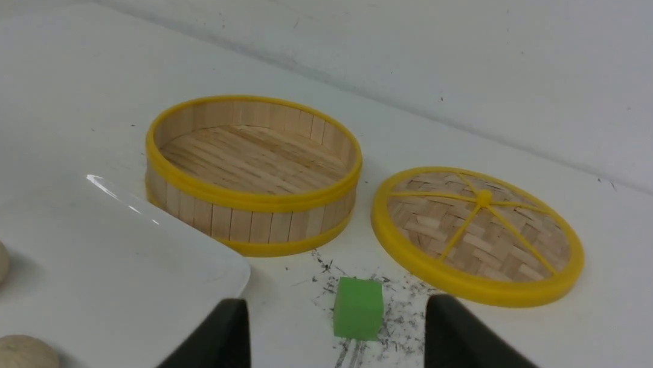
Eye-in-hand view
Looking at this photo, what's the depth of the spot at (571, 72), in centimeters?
around 73 centimeters

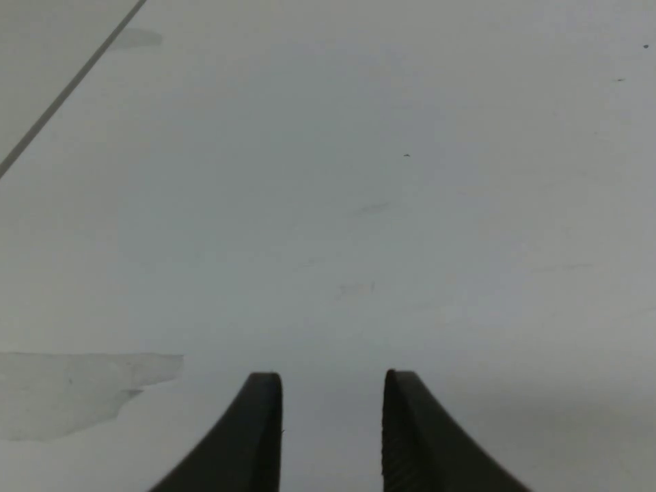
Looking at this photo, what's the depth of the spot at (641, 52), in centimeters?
around 43 centimeters

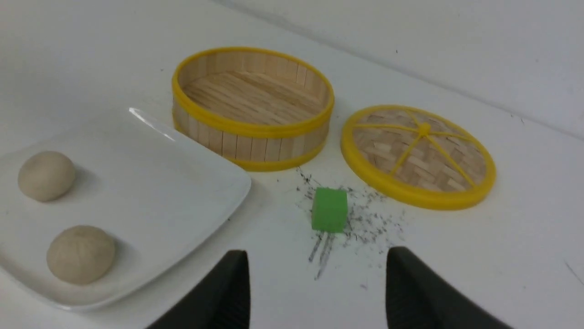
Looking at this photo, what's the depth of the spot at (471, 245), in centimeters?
around 49 centimeters

